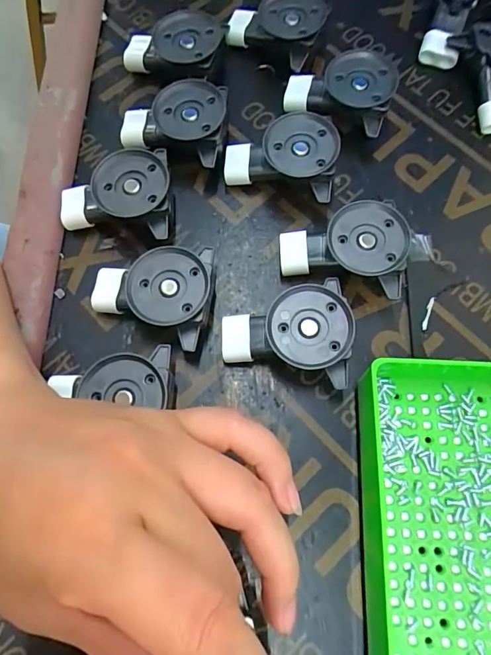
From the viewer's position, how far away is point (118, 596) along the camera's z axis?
0.332ft

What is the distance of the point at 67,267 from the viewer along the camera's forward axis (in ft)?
0.81

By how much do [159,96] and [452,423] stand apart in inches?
9.64

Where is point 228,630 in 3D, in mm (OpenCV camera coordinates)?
(-4, 74, 103)

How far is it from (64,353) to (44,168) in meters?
0.12

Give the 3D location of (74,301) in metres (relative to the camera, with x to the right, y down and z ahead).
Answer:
(-0.098, -0.015, 0.241)

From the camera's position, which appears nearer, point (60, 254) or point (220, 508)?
point (220, 508)

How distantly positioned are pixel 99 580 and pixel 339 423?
147 mm

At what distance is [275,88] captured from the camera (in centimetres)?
28.5

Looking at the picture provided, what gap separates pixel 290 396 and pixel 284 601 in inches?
3.97

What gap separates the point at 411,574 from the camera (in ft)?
0.62

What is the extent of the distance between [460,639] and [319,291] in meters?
0.17

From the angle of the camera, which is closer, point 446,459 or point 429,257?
point 446,459

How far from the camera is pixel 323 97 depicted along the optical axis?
266 millimetres

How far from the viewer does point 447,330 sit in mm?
237

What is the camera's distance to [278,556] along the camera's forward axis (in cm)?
13.9

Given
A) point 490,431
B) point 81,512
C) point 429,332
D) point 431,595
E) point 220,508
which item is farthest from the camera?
point 429,332

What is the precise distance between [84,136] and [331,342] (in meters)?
0.20

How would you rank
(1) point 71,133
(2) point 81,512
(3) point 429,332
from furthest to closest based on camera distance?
1. (1) point 71,133
2. (3) point 429,332
3. (2) point 81,512

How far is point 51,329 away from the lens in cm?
23.9

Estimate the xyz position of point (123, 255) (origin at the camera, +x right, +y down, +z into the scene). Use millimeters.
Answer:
(-72, -42, 250)

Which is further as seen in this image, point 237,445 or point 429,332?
point 429,332

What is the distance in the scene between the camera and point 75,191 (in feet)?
0.81
